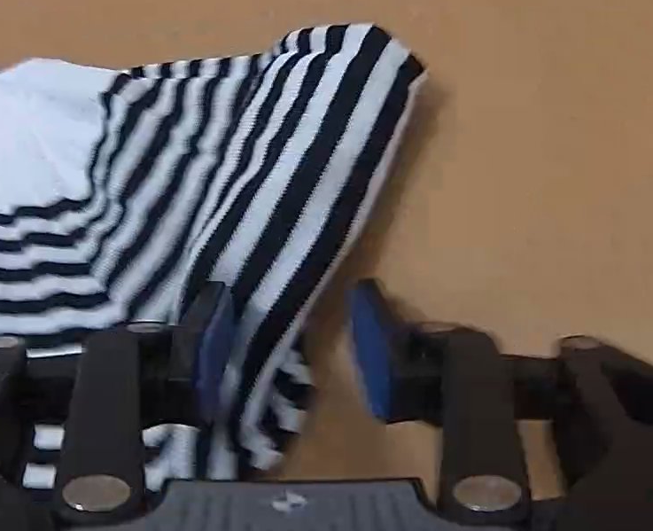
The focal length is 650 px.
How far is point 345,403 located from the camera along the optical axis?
17.8 cm

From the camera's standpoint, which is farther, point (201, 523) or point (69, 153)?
point (69, 153)

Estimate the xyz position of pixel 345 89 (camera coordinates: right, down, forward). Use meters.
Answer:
(0.006, -0.053, 0.194)

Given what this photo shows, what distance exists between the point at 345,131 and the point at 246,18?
0.097m

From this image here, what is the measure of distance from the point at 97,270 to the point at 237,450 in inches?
3.62

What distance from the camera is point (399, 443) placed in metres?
0.168

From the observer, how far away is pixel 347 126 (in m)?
0.190

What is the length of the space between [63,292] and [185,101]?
0.086 meters

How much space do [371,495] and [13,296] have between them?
222mm

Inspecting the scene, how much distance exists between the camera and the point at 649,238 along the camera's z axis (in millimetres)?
162

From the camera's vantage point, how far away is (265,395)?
179 mm

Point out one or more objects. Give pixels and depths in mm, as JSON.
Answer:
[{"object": "shirt", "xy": [138, 204], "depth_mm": 231}]

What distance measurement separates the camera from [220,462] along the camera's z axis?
0.176m

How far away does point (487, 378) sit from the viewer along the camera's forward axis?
87 mm

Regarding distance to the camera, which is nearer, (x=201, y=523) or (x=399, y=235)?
(x=201, y=523)

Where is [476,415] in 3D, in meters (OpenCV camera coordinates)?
(0.018, 0.019, 0.077)

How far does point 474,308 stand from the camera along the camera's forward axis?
6.87 inches

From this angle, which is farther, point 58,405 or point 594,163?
point 594,163
